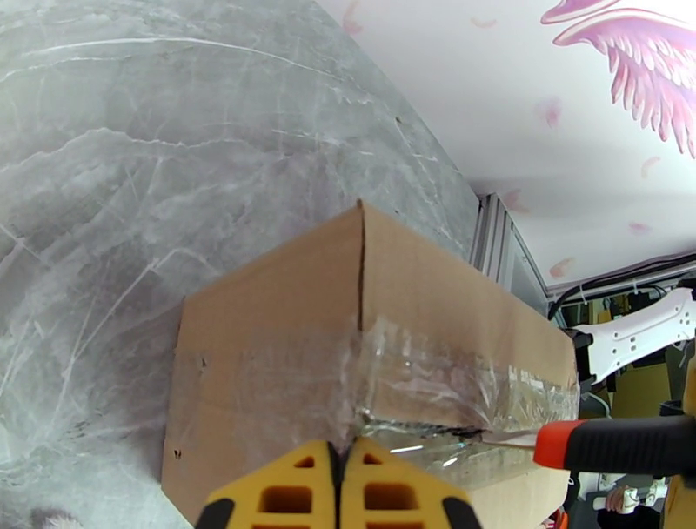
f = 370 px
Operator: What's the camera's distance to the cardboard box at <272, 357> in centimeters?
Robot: Somewhere near 11.6 centimeters.
